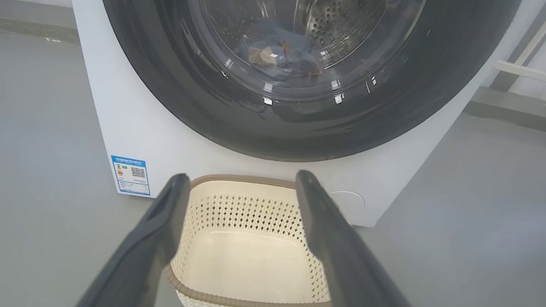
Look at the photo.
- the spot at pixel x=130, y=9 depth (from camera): 290 mm
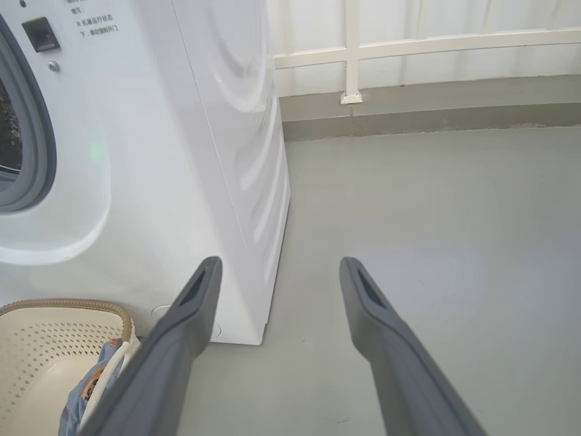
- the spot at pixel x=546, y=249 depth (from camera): 560 mm
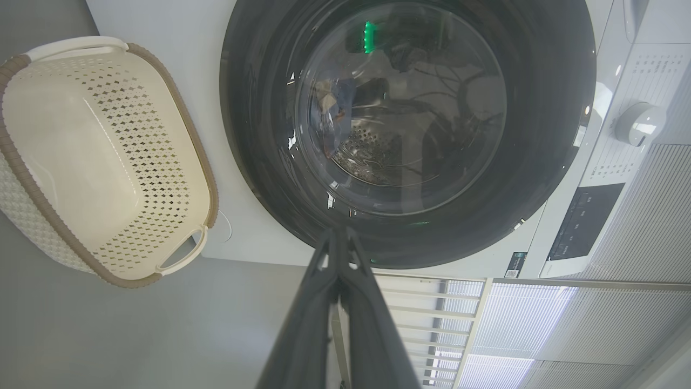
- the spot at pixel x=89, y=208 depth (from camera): 388 mm
